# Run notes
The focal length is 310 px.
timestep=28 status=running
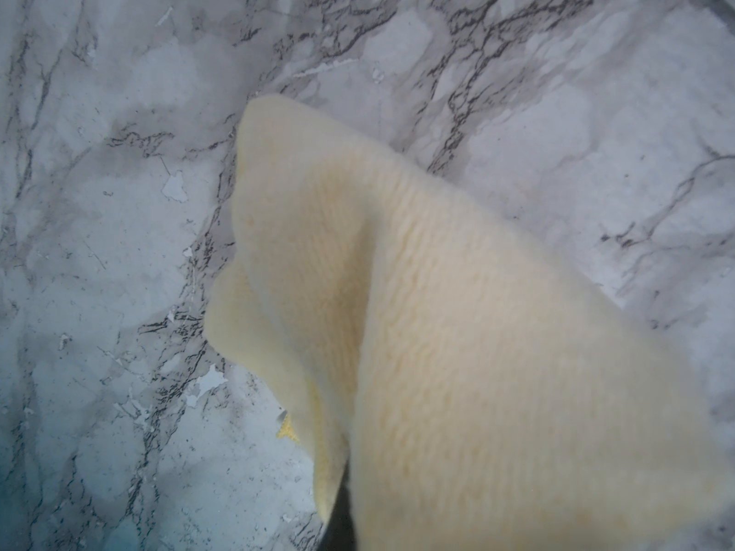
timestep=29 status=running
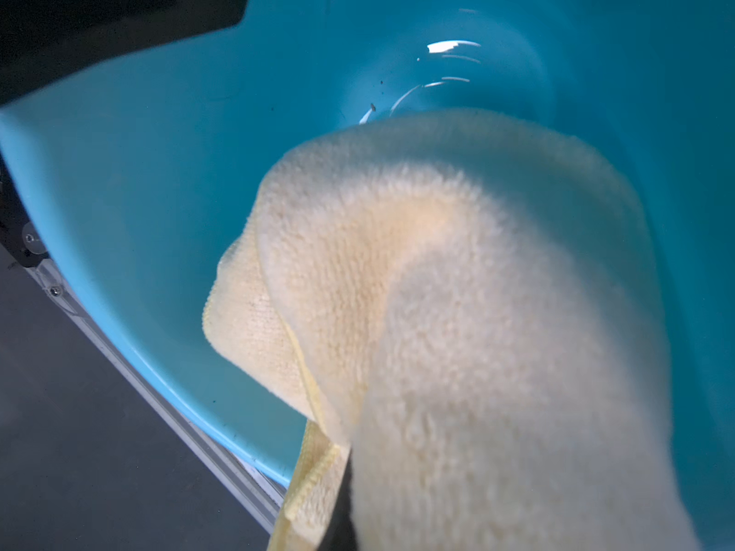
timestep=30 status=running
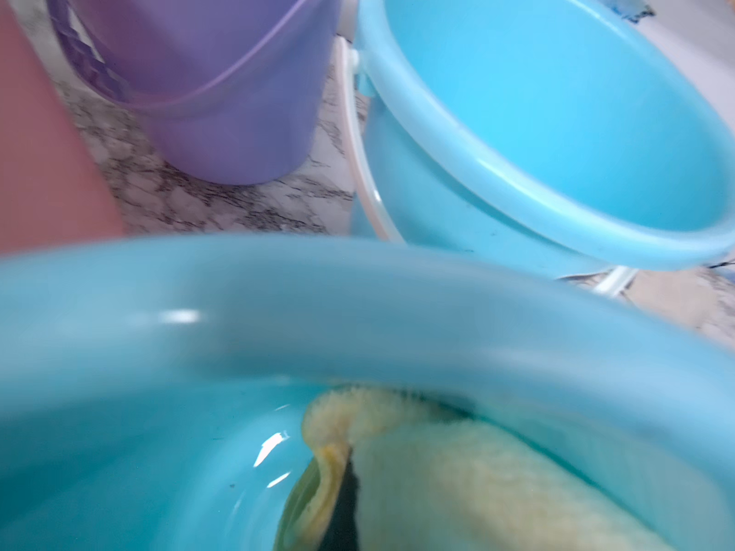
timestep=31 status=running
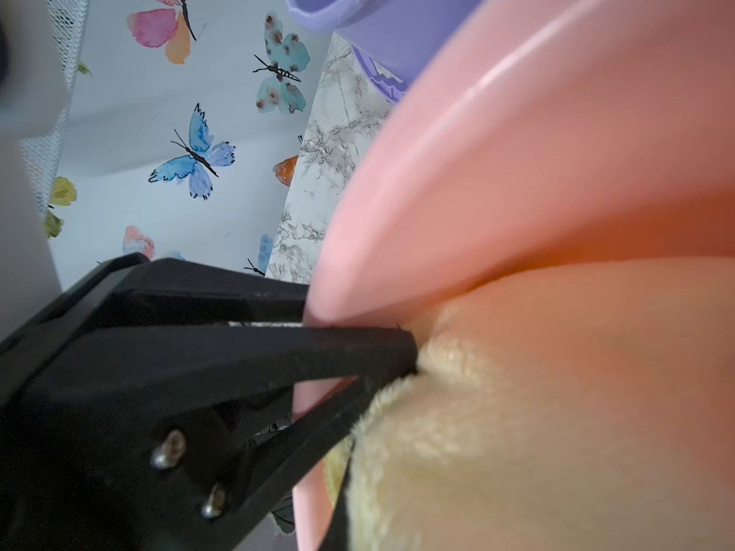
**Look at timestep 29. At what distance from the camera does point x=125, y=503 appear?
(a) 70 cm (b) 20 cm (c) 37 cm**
c

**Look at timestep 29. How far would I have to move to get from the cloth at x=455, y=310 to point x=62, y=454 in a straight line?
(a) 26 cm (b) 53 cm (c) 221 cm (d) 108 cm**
b

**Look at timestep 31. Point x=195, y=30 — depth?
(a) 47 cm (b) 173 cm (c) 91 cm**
a

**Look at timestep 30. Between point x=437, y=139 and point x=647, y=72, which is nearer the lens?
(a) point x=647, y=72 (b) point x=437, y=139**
b

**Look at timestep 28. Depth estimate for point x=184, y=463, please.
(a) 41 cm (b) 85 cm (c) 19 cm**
c

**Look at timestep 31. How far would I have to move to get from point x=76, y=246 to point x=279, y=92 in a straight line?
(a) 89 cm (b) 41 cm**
b

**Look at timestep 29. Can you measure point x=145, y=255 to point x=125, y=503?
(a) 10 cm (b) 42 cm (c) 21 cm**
b

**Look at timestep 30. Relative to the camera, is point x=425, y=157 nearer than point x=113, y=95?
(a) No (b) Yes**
b

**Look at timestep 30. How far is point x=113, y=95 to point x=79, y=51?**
2 cm

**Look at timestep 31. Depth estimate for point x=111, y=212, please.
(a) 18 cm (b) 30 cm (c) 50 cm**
c

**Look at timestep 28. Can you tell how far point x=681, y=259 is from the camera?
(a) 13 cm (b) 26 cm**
a

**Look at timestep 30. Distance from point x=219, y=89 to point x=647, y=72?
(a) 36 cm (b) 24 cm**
b

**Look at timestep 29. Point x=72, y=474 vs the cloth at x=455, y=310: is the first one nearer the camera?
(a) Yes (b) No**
b

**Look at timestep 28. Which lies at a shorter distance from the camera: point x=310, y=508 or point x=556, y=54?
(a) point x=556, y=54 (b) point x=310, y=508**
a

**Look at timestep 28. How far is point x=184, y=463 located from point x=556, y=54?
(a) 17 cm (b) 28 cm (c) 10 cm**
b

